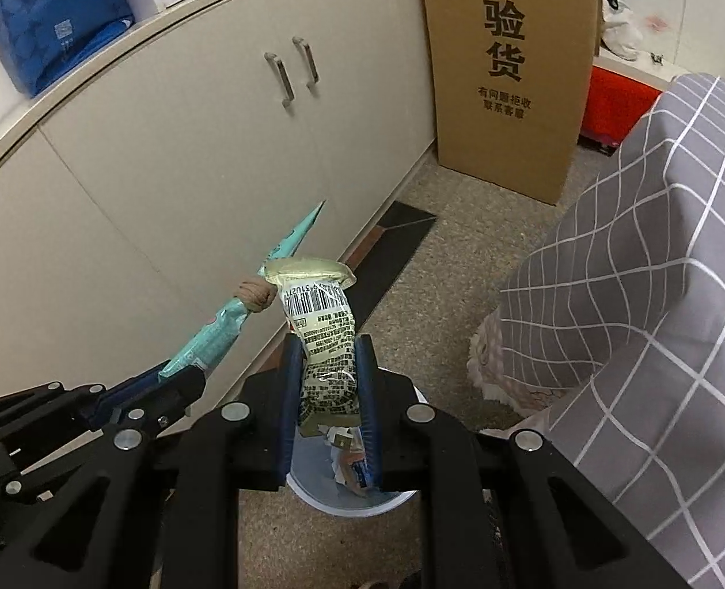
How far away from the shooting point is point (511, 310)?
42.5 centimetres

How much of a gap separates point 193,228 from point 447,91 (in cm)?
81.8

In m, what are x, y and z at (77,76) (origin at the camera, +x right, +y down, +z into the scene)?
(-0.318, -0.238, 0.244)

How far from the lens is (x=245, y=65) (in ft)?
1.428

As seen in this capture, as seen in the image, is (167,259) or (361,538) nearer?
(167,259)

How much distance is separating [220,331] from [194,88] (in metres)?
0.406

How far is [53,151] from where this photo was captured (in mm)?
267

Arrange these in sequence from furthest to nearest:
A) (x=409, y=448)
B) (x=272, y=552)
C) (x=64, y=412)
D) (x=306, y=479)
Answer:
(x=272, y=552)
(x=306, y=479)
(x=64, y=412)
(x=409, y=448)

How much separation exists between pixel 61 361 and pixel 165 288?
21.7 cm

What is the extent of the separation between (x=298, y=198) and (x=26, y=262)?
51.8cm

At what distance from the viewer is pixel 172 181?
0.436 metres

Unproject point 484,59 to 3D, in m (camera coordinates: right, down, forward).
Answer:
(0.338, -0.600, 0.744)

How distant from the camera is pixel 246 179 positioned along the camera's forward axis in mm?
555

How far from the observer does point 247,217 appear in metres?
0.598

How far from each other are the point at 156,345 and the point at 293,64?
0.548 meters

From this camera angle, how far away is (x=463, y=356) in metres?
0.820

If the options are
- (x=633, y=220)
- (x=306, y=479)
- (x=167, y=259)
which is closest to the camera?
(x=633, y=220)

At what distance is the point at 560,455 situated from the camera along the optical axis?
6.6 cm

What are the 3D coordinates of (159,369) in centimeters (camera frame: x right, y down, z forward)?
(-9.9, 4.0, 15.3)

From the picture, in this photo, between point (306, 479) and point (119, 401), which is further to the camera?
point (306, 479)

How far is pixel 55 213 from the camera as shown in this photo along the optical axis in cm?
30.2

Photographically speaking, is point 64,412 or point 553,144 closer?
point 64,412

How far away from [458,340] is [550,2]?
33.38 inches
